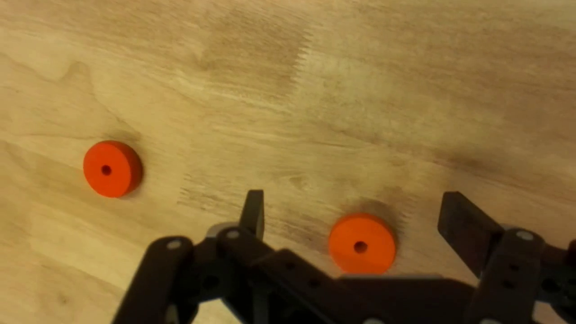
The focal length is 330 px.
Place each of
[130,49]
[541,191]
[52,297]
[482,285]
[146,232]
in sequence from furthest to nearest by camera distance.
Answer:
[52,297] > [146,232] > [130,49] > [541,191] > [482,285]

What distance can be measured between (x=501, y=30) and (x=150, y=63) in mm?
187

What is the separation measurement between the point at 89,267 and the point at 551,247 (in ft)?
0.884

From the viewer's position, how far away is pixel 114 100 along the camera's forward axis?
0.207m

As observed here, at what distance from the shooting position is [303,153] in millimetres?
187

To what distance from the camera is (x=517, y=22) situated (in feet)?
0.502

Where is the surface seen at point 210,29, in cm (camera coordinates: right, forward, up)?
(-4.4, 18.5, 7.6)

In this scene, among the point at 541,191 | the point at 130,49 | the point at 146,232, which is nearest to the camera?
the point at 541,191

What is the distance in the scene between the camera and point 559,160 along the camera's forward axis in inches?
6.29

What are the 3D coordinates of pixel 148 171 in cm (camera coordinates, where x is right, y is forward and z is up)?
(-9.0, 21.2, -0.5)

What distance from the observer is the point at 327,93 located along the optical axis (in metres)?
0.178

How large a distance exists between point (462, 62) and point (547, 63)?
0.037 metres

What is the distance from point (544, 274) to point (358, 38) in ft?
0.418

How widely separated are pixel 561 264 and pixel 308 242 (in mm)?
118

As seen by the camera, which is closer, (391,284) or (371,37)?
(391,284)

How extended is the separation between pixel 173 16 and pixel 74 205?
0.146 metres

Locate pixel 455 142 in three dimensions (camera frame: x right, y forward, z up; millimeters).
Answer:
(85, 168, 11)

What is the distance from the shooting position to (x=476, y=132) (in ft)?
0.543

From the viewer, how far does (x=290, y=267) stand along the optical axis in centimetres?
9.0

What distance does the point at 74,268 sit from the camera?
0.792 ft

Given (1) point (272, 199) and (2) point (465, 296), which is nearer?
(2) point (465, 296)

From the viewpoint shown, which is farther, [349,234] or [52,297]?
[52,297]

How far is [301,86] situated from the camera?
0.590ft
